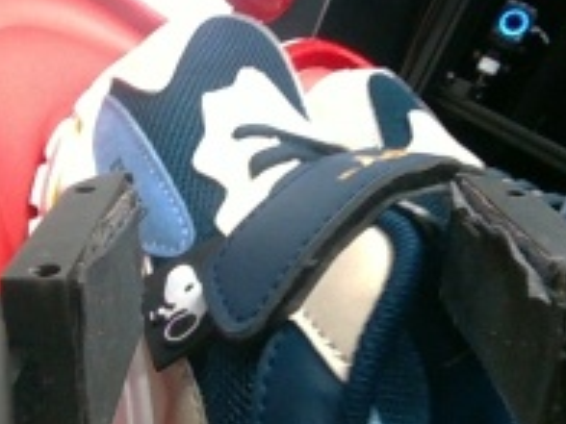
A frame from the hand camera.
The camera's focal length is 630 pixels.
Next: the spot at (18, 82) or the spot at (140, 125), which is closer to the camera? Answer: The spot at (140, 125)
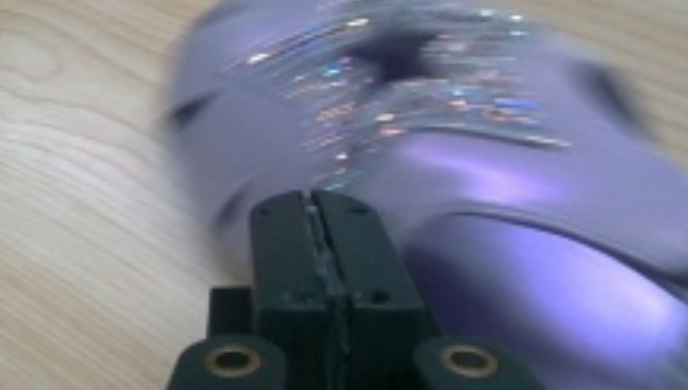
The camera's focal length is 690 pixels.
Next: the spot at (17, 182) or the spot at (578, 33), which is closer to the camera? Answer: The spot at (17, 182)
